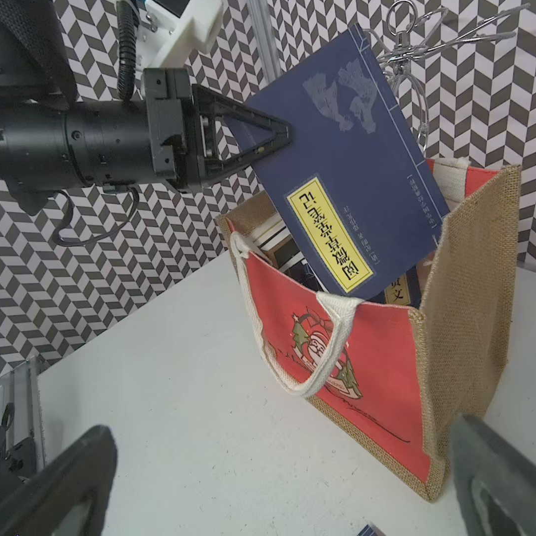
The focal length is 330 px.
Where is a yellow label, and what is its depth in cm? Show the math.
Pixel: (311, 203)
Endpoints: (301, 187), (359, 284)
Apparent span = sqrt((359 - 301)**2 + (284 - 187)**2) = 113 px
Physical span ~ 9.3 cm
Depth = focal length * physical span / apparent span = 330 * 9.3 / 113 = 27.2 cm
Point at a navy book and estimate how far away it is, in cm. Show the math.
Pixel: (350, 184)
Endpoints: (291, 69), (406, 270)
Apparent span = sqrt((406 - 291)**2 + (270 - 69)**2) = 232 px
Physical span ~ 18.7 cm
Depth = focal length * physical span / apparent span = 330 * 18.7 / 232 = 26.6 cm
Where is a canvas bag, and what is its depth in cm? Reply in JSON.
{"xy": [416, 369], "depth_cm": 22.9}
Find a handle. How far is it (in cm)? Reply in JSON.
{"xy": [340, 307], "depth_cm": 22.7}
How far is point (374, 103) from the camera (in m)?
0.282
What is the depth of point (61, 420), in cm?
52.0
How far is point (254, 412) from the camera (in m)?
0.446
